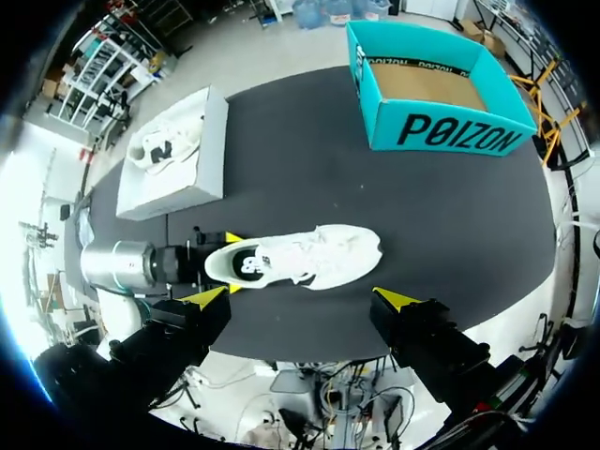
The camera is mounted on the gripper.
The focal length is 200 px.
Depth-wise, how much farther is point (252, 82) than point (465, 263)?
115.6 centimeters
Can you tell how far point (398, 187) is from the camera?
35.3 centimeters
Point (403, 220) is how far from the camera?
34.4 centimeters
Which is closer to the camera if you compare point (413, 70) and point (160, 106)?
point (413, 70)
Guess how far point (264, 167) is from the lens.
42.0 centimeters
